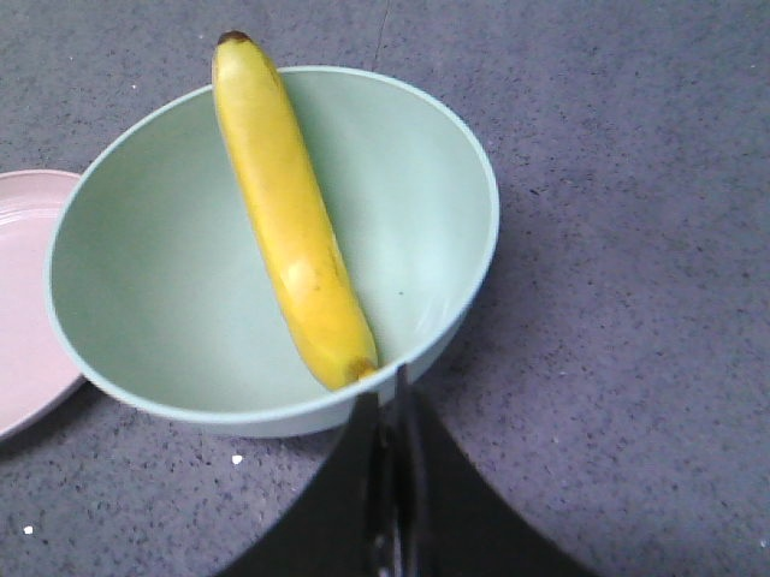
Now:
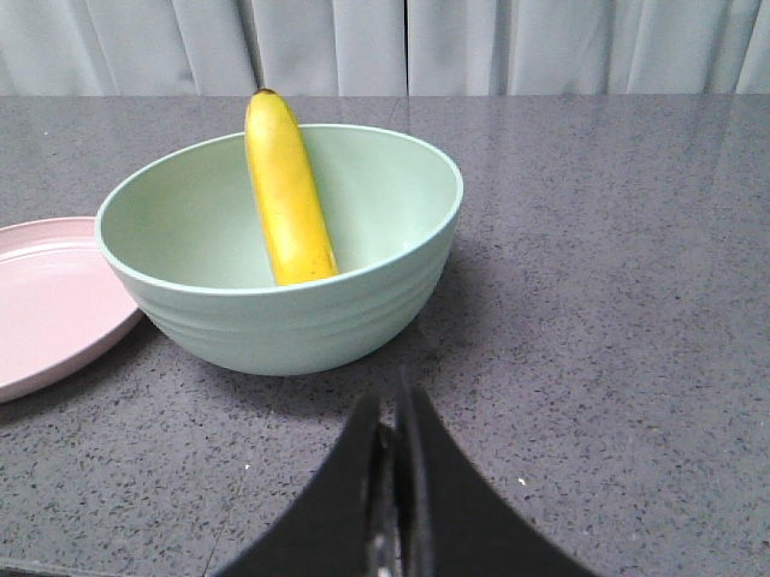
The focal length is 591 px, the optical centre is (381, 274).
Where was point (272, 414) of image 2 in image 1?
[283, 449]
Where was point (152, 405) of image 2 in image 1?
[154, 436]
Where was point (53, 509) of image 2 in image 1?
[68, 570]
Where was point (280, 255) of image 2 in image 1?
[275, 262]
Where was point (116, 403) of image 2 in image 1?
[115, 432]
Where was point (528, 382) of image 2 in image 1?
[564, 407]
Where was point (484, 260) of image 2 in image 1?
[517, 215]
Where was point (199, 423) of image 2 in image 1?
[206, 461]
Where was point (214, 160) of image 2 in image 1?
[181, 123]
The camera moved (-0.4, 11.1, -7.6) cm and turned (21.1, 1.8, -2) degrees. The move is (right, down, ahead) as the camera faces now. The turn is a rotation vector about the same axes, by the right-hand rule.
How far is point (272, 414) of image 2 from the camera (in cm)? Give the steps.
Match in image 1: (283, 449)
Lens distortion: small
Corrected for the turn = (283, 449) rotated by (-21.1, -1.8, 2) degrees = (229, 726)
Shift in y = 726 - 414 = 312 px
Pixels from centre = 726 - 274 = 452 px
Depth = (focal length · move down - pixels from centre · move ahead) / shift = (591 · 11.1 - 452 · (-7.6)) / 312 = (6560.1 - (-3435.2)) / 312 = 9995.3 / 312 = 32.0 cm
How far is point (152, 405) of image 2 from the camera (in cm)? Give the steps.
Match in image 1: (154, 436)
Lens distortion: small
Corrected for the turn = (154, 436) rotated by (-21.1, -1.8, 2) degrees = (74, 704)
Shift in y = 704 - 405 = 299 px
Pixels from centre = 704 - 274 = 430 px
Depth = (focal length · move down - pixels from centre · move ahead) / shift = (591 · 11.1 - 430 · (-7.6)) / 299 = (6560.1 - (-3268)) / 299 = 9828.1 / 299 = 32.9 cm
